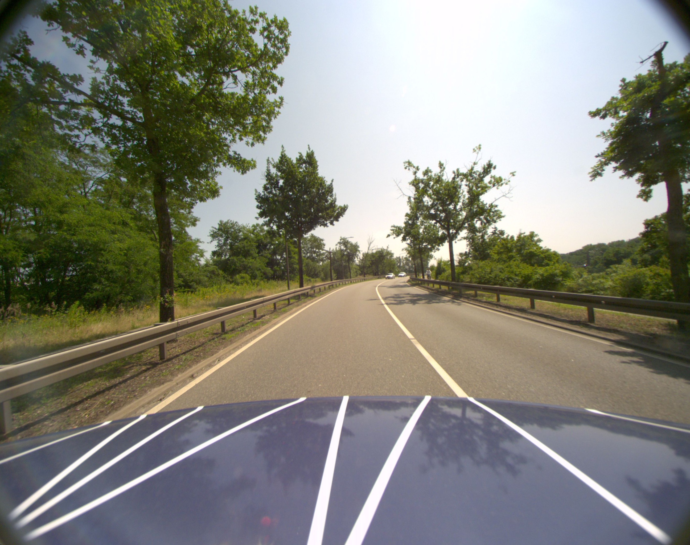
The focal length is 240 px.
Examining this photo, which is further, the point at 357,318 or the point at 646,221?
the point at 646,221

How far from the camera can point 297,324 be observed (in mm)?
8038

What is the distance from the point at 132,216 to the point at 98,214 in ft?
23.1

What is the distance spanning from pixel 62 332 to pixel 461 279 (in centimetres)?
2591

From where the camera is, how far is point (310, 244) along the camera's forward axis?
2733 inches

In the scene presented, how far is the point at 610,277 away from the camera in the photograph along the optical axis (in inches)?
378

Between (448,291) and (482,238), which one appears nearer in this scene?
(448,291)

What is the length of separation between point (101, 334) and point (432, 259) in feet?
127

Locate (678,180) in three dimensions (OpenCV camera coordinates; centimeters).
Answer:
(648, -184, 472)

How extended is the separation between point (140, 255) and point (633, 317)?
19.6 metres

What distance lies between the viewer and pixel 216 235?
110 ft

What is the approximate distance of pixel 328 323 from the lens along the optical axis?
804cm

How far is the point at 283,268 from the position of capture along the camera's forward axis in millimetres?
41881

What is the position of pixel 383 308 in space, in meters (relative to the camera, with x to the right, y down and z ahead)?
(1.68, 1.51, 10.94)

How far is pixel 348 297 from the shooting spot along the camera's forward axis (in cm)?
1584

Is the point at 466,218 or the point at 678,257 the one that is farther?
the point at 466,218

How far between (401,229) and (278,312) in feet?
74.5

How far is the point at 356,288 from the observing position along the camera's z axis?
24874 mm

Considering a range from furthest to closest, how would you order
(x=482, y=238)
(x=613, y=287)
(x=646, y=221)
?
(x=482, y=238) > (x=646, y=221) > (x=613, y=287)

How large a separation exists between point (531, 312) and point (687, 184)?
441cm

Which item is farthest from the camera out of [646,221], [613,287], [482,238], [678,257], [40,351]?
[482,238]

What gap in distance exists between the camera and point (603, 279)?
10.1m

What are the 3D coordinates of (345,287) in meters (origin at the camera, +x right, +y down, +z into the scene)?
(-0.07, 1.38, 27.53)
